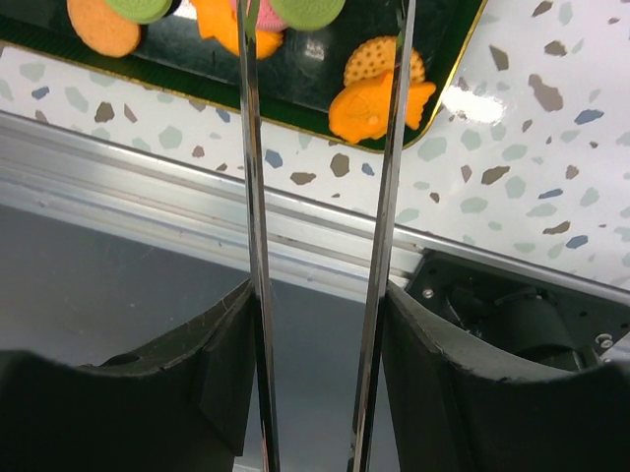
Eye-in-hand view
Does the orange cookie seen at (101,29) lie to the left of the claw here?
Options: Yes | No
Yes
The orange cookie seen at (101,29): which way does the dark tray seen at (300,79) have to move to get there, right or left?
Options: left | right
left
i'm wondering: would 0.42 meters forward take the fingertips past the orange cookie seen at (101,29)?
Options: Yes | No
Yes
